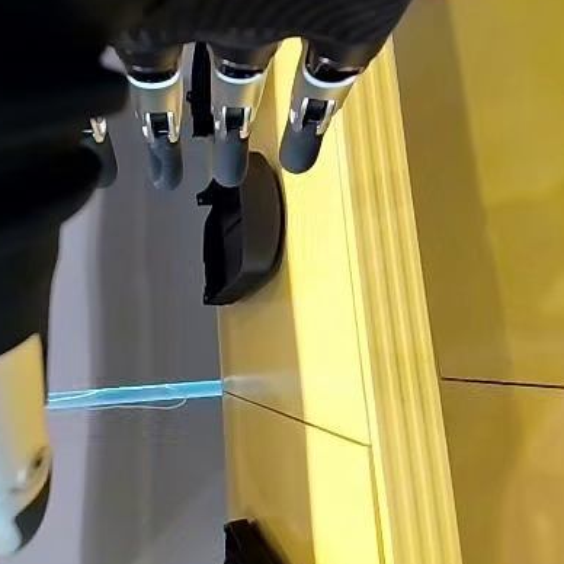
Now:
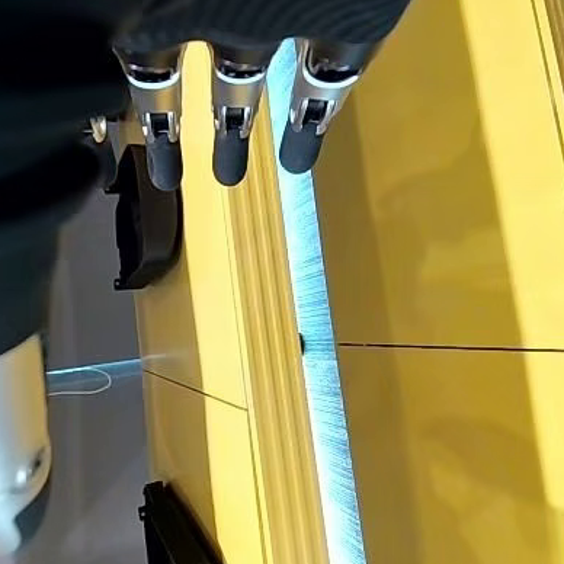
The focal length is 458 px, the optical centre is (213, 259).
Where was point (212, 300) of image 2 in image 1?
[323, 315]
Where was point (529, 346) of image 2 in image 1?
out of view
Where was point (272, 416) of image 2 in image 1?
[401, 455]
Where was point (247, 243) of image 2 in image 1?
[373, 250]
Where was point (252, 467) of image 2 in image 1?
[374, 514]
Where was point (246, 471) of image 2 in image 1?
[364, 518]
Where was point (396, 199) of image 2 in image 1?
[514, 218]
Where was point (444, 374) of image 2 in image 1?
out of view
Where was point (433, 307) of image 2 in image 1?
out of view
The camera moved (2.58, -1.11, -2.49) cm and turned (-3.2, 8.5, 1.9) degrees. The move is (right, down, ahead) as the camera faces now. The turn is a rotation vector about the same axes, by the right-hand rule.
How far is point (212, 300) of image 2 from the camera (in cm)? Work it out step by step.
Same point in image 1: (323, 315)
Lens distortion: small
Without the rotation = (323, 315) rotated by (3.2, -8.5, -1.9) degrees = (254, 286)
Disparity in x = 254 - 212 = 42 px
Pixels from centre = 254 - 213 = 41 px
Depth = (focal length * move right - pixels from centre * move ahead) / disparity = (458 * 2.58 - 41 * (-2.49)) / 42 = (1181.64 - (-102.09)) / 42 = 1283.73 / 42 = 30.6 cm
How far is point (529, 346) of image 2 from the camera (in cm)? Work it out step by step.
Same point in image 1: out of view, so can't triangulate
Estimated depth: about 46.0 cm
